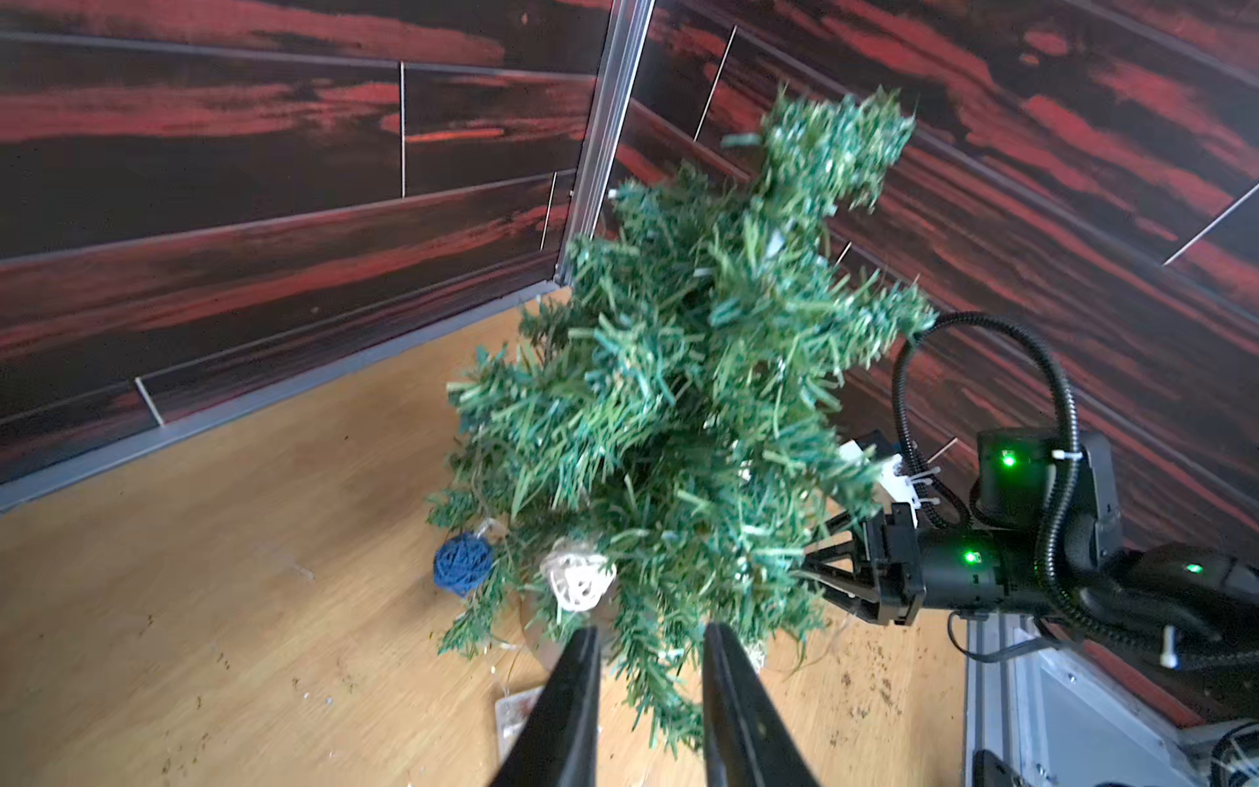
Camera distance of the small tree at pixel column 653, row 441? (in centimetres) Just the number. 18.3
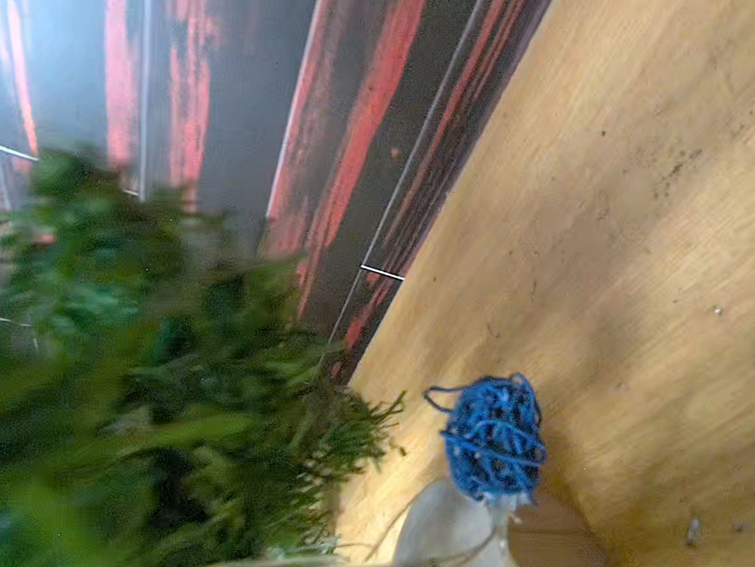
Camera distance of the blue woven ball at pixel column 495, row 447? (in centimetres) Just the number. 16.0
